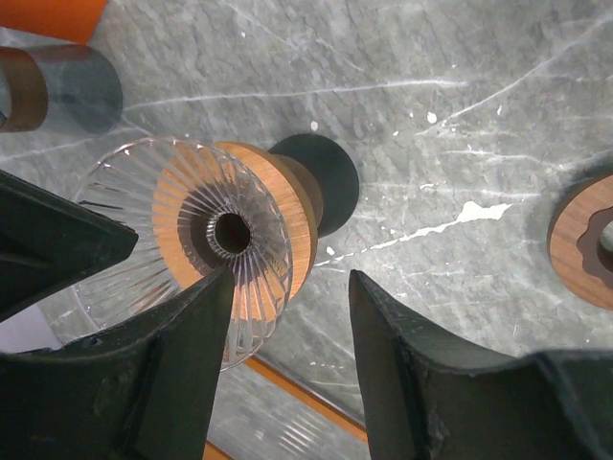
**Question:** What is the depth value of point (288, 311) (centimeters)? Round it.
**Answer:** Around 38 cm.

**Question:** What is the depth value of the grey cup seen at (91, 86) (centimeters)? Round it.
**Answer:** Around 35 cm.

**Question:** What is the depth value of the dripper seen at (192, 240) (centimeters)? Round it.
**Answer:** Around 21 cm.

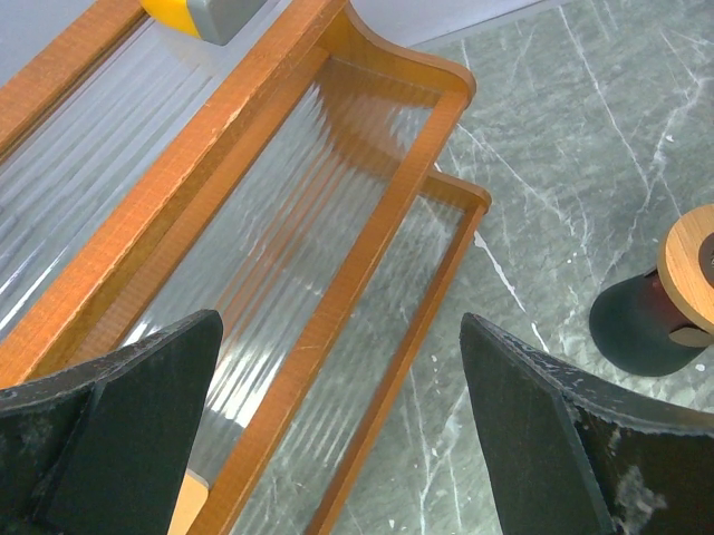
**Question:** What is the depth value of point (270, 167) (centimeters)? Round it.
**Answer:** Around 34 cm.

**Question:** What is the depth value of point (673, 100) (centimeters)? Round it.
**Answer:** Around 52 cm.

**Question:** What is the depth value of point (93, 105) (centimeters)? Round it.
**Answer:** Around 19 cm.

